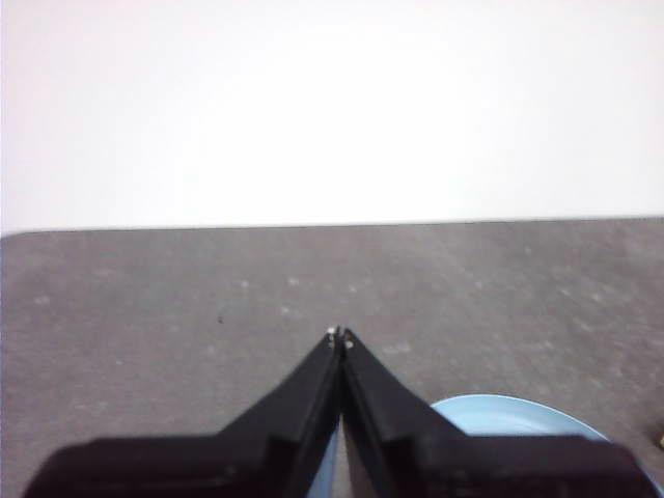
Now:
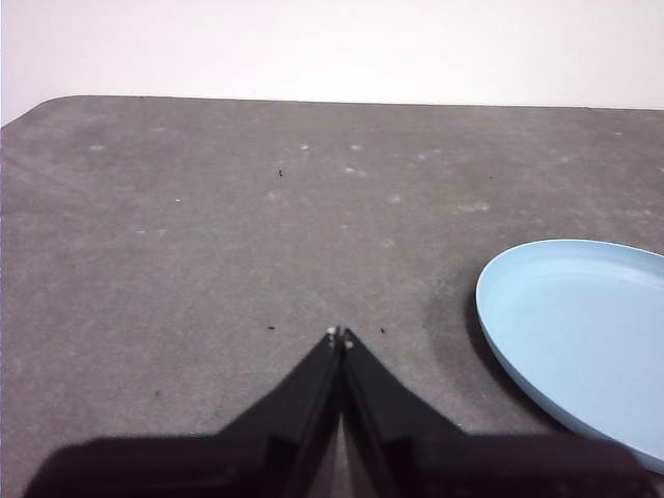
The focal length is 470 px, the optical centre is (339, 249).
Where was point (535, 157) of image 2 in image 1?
[454, 283]
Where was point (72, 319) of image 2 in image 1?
out of view
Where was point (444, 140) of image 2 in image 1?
[374, 268]
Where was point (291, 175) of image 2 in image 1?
[230, 322]
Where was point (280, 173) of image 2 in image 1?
[220, 320]
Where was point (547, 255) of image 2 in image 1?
[454, 412]
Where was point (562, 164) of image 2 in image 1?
[477, 291]
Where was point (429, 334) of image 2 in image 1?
out of view
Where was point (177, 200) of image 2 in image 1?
[119, 363]
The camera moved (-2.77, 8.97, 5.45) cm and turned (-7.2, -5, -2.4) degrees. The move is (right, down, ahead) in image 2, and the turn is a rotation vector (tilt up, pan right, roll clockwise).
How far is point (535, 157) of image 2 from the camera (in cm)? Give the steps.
Same point in image 1: (454, 283)
Lens distortion: small
With the camera's turn undone = (454, 283) rotated by (7.2, 5, 2.4) degrees = (498, 230)
Disparity in y = 230 - 157 = 73 px
Pixels from centre = 230 - 249 = -19 px
Depth = (focal length * move down - pixels from centre * move ahead) / disparity = (470 * 8.97 - (-19) * 5.45) / 73 = (4215.9 - (-103.55)) / 73 = 4319.45 / 73 = 59.2 cm
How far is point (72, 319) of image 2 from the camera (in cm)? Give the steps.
Same point in image 1: out of view, so can't triangulate
Depth ~ 30.0 cm
